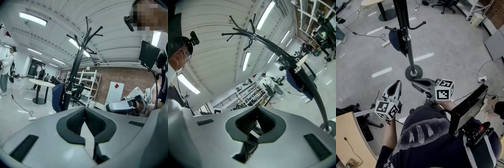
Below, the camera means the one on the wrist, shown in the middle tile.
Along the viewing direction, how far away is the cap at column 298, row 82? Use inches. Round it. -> 10 in.
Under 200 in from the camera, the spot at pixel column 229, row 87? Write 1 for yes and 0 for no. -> 1
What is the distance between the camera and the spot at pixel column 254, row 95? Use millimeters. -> Roughly 3446 mm from the viewpoint.
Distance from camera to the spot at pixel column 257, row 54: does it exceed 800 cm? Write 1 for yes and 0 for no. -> 0
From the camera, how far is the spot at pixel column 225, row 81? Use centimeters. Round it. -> It's roughly 310 cm from the lens.
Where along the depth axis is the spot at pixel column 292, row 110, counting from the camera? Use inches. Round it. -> Close to 40 in.
